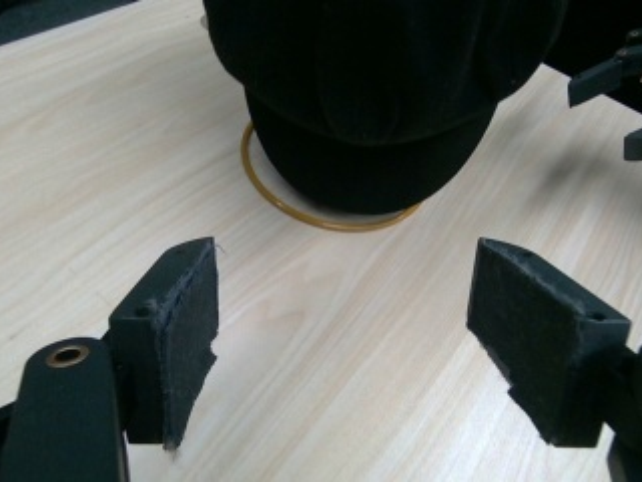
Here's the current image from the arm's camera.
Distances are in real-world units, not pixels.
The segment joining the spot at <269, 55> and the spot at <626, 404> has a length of two hundred millimetres.
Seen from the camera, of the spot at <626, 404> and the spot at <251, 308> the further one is the spot at <251, 308>.
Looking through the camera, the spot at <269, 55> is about two hundred thirteen millimetres away.
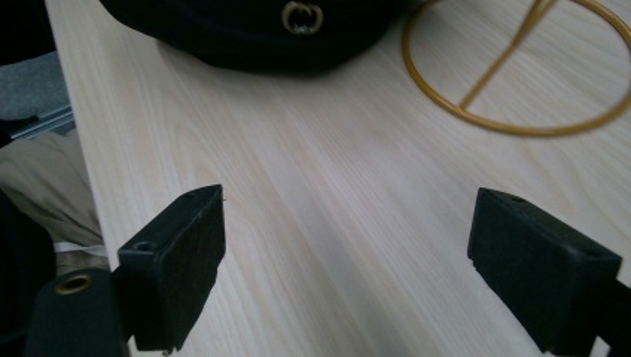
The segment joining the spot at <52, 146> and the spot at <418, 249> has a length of four hundred eight millimetres.
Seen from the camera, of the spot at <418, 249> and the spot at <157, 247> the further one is the spot at <418, 249>.
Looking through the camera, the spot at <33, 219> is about three hundred twenty-four millimetres away.
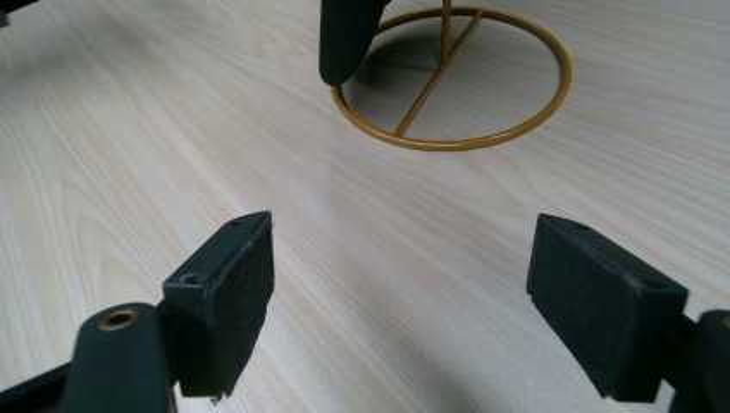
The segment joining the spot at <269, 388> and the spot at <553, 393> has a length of one hundred ten millimetres.
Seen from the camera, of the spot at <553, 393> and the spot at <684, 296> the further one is the spot at <553, 393>.
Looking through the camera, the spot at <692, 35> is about two hundred forty-eight millimetres away.
